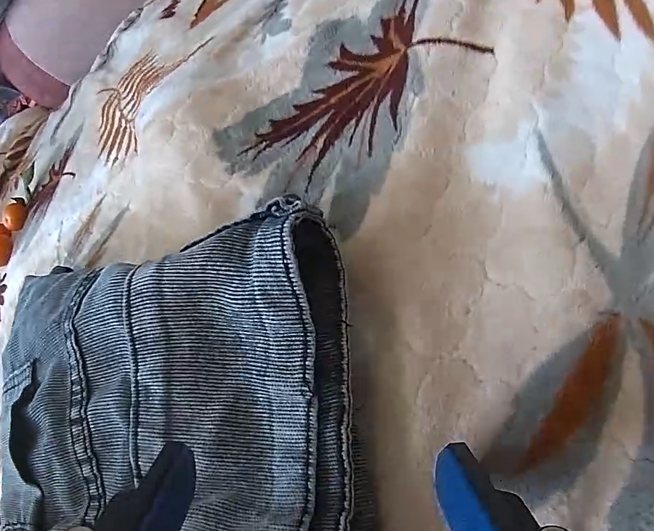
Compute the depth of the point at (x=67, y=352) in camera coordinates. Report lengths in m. 0.170 m
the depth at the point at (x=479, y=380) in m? 0.126 m
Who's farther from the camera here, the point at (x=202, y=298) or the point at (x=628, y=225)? The point at (x=202, y=298)
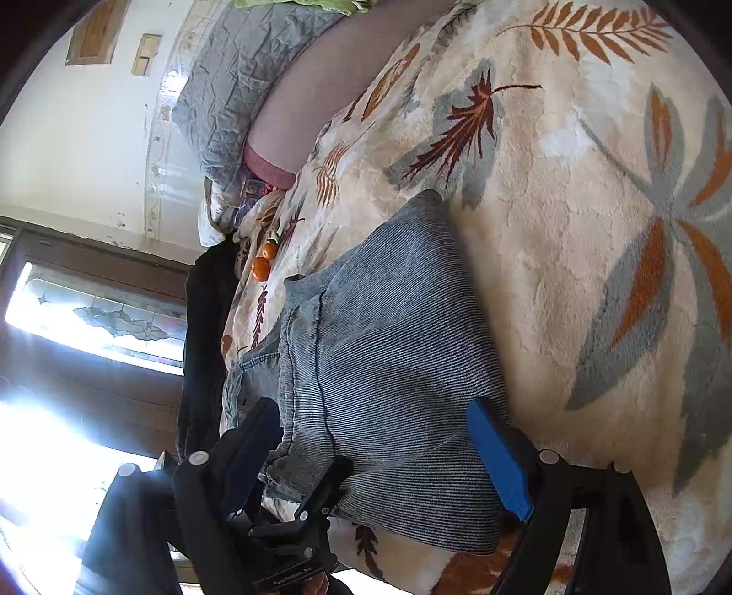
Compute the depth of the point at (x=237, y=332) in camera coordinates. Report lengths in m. 0.559 m
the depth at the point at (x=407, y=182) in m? 0.204 m
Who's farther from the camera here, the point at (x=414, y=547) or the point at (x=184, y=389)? The point at (x=184, y=389)
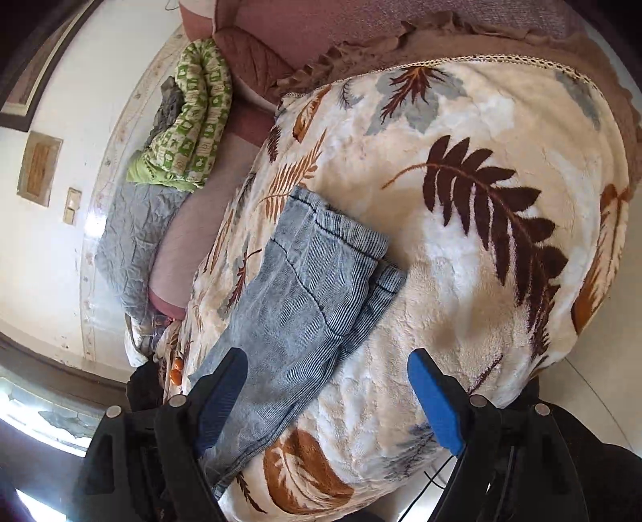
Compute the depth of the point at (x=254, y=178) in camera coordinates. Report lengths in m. 0.502 m
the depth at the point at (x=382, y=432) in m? 0.134 m
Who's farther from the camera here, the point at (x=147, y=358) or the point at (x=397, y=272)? The point at (x=147, y=358)
